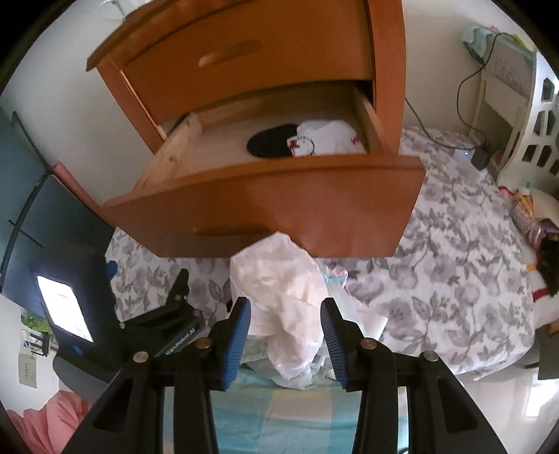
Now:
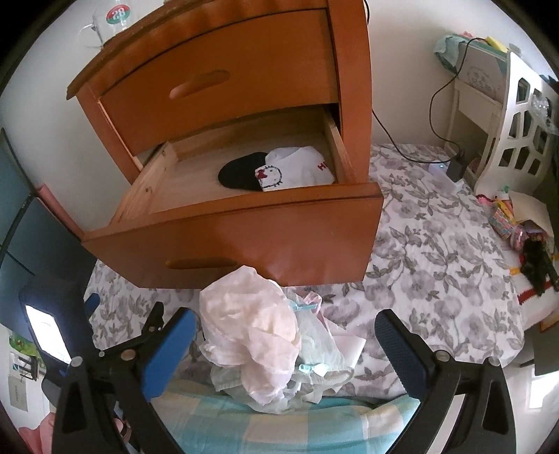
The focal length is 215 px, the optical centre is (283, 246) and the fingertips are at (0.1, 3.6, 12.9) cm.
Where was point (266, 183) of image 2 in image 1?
[298, 153]
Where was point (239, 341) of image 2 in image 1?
[272, 309]
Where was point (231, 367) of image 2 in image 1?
[257, 338]
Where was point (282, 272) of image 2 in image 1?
[313, 242]
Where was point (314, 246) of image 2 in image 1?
[350, 215]
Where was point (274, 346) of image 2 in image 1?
[307, 316]
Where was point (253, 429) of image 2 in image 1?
[276, 405]
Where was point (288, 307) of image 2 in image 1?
[321, 277]
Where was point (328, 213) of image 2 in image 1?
[367, 182]
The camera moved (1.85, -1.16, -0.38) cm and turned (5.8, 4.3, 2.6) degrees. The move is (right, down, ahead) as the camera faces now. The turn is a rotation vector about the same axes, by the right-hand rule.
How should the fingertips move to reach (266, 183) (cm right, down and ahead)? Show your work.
Match in image 1: (298, 153)
Lens distortion: too large to triangulate
Depth ~ 29.3 cm
Right of the camera ~ -2.4 cm
Down from the camera ~ -8.9 cm
Offset = (right, down, depth) - fingertips = (-2.4, -8.9, 29.3) - (0.1, 3.6, 12.9) = (-2.5, -12.5, 16.4) cm
Between the fingers? no
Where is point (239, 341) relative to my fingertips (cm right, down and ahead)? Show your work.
Match in image 1: (272, 309)
Lens distortion: too large to triangulate
Depth ~ 17.9 cm
Right of the camera ~ -3.9 cm
Down from the camera ~ 8.6 cm
Offset = (right, down, depth) - fingertips = (-3.9, 8.6, 17.9) - (0.1, 3.6, 12.9) = (-4.0, 5.0, 5.0) cm
Between the fingers? no
